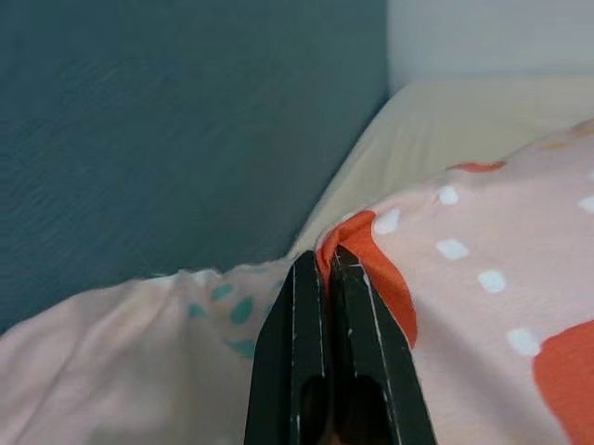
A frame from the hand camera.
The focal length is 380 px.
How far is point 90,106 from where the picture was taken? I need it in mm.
179 millimeters
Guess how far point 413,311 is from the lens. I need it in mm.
104 millimeters
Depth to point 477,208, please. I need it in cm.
13.2 centimeters
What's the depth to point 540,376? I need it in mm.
96 millimeters
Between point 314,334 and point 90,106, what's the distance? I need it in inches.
6.6 inches
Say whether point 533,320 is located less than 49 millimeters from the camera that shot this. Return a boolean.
false
